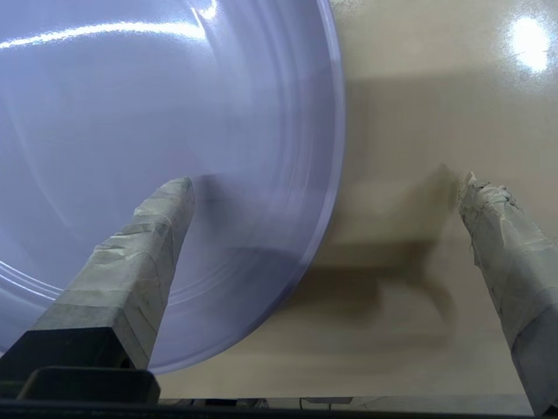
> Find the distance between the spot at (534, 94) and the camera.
approximately 12.0 cm
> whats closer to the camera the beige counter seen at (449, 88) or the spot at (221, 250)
the beige counter seen at (449, 88)
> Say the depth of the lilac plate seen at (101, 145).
approximately 15.2 cm
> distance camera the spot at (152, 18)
approximately 13.6 cm
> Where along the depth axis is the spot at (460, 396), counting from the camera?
approximately 16.8 cm
